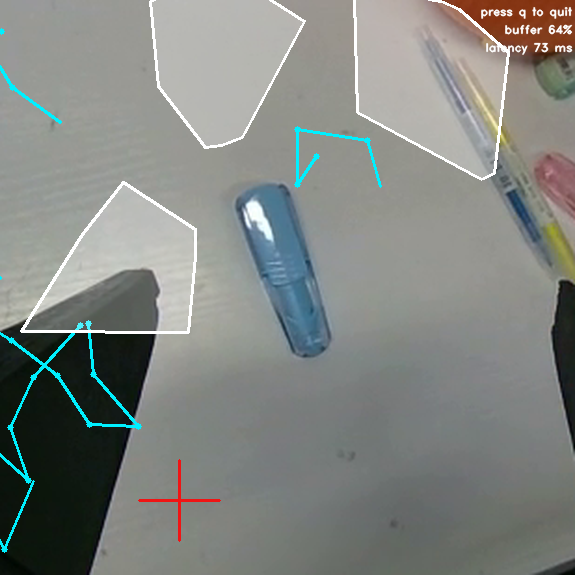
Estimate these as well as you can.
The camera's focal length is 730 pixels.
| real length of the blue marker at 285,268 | 9 cm. |
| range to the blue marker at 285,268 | 35 cm. |
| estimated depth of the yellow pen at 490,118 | 39 cm. |
